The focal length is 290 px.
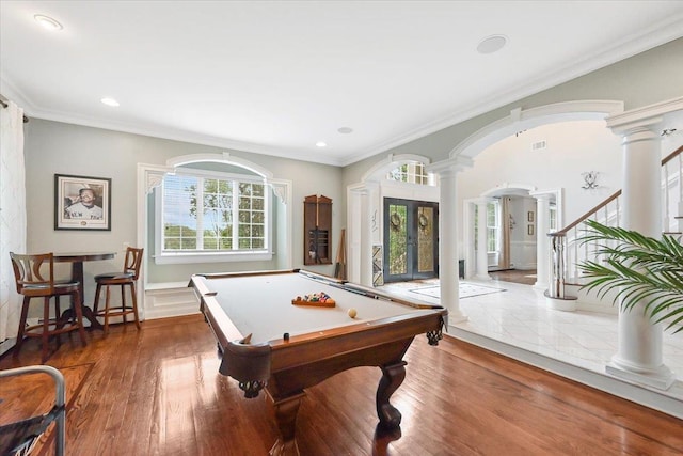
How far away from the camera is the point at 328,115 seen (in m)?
3.69

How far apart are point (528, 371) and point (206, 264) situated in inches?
191

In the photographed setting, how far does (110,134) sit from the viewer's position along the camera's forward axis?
3.91m

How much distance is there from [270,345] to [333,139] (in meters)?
3.86

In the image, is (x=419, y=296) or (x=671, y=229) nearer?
(x=671, y=229)

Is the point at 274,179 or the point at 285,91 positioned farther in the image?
the point at 274,179

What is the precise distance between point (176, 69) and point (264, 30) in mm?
1049

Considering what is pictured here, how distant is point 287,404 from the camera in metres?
1.42

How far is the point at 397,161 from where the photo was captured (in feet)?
15.1

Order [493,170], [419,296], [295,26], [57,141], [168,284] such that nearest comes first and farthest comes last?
[295,26] → [57,141] → [168,284] → [419,296] → [493,170]

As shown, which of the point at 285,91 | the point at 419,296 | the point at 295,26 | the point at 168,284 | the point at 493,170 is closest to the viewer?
the point at 295,26

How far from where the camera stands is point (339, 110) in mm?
3533

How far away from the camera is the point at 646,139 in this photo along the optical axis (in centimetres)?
221

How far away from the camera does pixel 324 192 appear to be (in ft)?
18.6

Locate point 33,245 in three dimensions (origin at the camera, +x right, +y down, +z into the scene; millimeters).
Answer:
(-3709, 206, 3514)

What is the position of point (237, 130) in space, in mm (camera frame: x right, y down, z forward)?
(-1498, -1398, 4199)

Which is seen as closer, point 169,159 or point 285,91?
point 285,91

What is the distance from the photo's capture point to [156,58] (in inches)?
97.9

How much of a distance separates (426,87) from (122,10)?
2.55m

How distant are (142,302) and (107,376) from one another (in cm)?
182

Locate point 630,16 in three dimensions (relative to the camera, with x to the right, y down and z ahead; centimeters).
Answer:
(200, -147, 203)

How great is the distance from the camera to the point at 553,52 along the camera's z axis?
2404 mm

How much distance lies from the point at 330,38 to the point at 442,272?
292 cm
